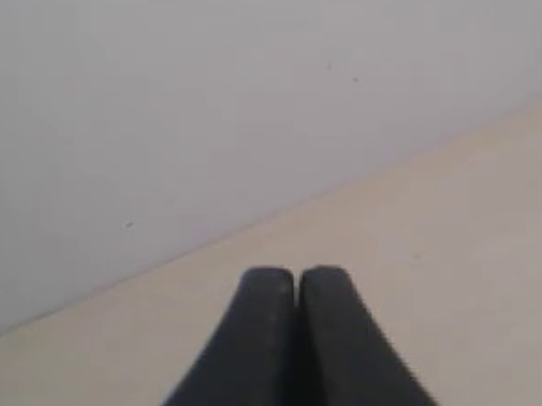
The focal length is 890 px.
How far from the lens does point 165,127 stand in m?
0.648

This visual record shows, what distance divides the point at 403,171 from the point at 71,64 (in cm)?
27.1

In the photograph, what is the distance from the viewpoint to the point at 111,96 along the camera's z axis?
0.625m

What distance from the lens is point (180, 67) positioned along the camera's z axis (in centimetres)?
62.3

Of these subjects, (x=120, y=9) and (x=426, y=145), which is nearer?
(x=120, y=9)

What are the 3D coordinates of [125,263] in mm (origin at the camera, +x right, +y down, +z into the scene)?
(-113, 46, 711)

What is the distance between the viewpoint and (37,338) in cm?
70.9

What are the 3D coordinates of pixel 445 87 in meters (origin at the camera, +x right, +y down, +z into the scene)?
(0.134, -0.088, 0.677)

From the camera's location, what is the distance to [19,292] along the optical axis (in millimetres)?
705

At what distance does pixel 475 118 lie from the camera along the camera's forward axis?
0.699 m

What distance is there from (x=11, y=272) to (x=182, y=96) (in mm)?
191

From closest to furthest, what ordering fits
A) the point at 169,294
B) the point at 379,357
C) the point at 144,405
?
the point at 379,357 < the point at 144,405 < the point at 169,294

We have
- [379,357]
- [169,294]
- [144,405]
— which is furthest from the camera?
[169,294]

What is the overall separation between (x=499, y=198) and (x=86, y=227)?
11.97 inches

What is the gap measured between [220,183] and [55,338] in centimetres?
16.8

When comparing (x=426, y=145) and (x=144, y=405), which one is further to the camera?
(x=426, y=145)

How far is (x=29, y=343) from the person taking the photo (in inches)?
27.88

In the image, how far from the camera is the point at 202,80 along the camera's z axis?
0.632 meters

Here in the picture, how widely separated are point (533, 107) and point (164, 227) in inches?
12.14

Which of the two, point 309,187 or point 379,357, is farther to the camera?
point 309,187

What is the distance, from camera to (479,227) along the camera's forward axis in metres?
0.598

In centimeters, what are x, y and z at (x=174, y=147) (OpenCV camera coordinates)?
(-7.1, -4.1, 66.0)

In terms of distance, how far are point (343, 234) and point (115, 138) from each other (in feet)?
0.589
